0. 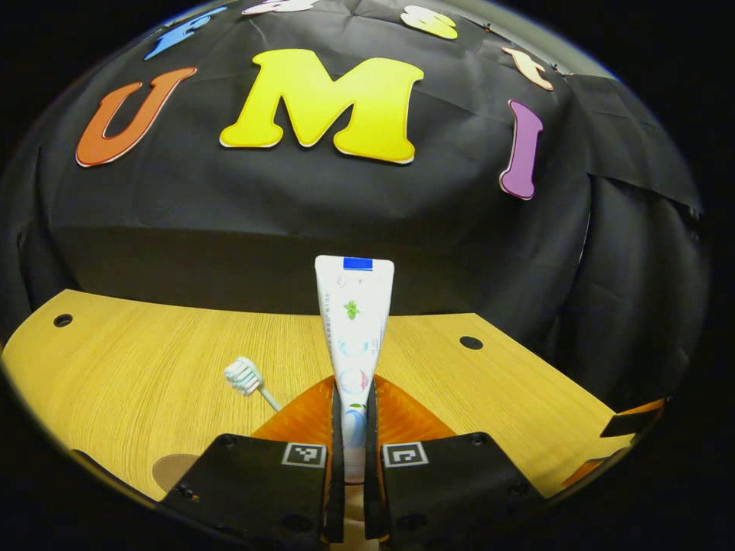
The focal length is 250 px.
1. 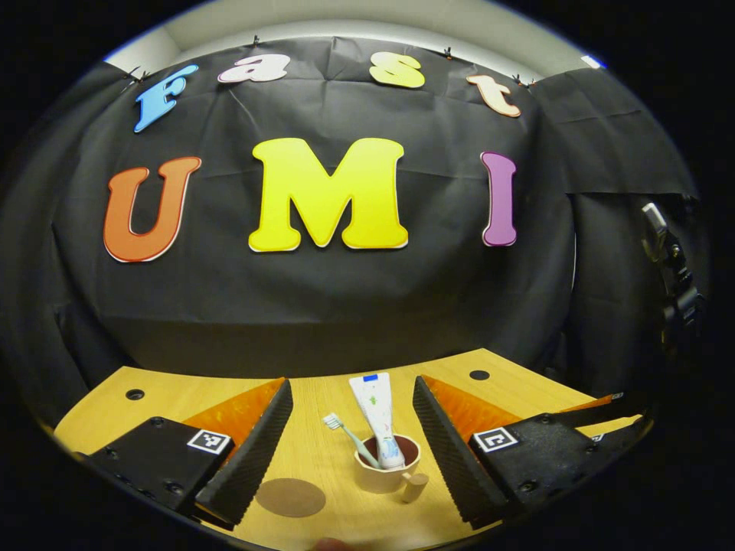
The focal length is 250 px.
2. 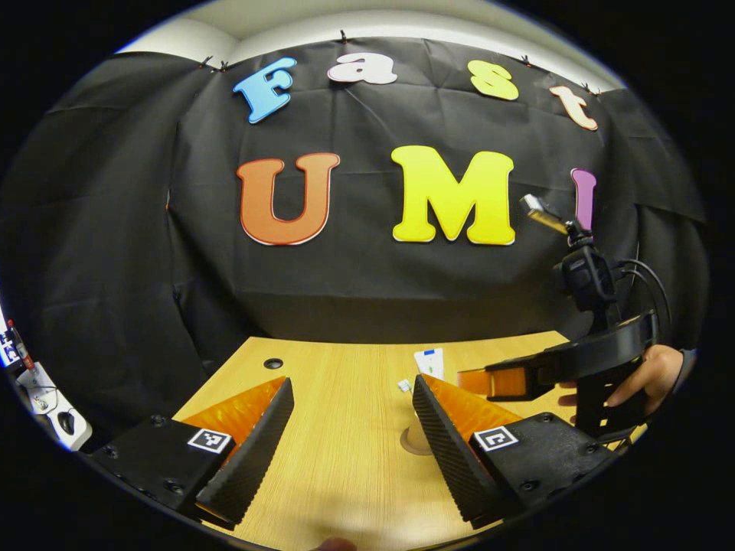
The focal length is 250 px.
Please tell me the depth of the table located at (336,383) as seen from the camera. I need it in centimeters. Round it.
Somewhere near 52 cm.
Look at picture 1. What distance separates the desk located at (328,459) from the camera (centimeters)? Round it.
The desk located at (328,459) sits about 28 cm away.
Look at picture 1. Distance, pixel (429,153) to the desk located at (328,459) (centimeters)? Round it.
Looks like 79 cm.
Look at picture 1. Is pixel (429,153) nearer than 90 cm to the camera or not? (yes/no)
yes
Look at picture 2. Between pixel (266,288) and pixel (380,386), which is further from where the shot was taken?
Looks like pixel (266,288).
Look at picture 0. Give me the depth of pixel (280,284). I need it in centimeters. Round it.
Around 46 cm.
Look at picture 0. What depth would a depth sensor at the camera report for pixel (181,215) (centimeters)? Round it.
It's 33 cm away.
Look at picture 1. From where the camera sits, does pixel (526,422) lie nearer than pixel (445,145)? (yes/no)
yes
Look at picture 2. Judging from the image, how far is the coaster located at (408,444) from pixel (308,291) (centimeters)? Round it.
Around 50 cm.
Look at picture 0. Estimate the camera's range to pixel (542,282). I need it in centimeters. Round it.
Roughly 67 cm.
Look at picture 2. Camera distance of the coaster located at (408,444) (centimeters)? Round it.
I'd say 32 cm.
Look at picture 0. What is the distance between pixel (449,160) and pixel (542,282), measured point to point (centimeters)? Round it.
I get 56 cm.
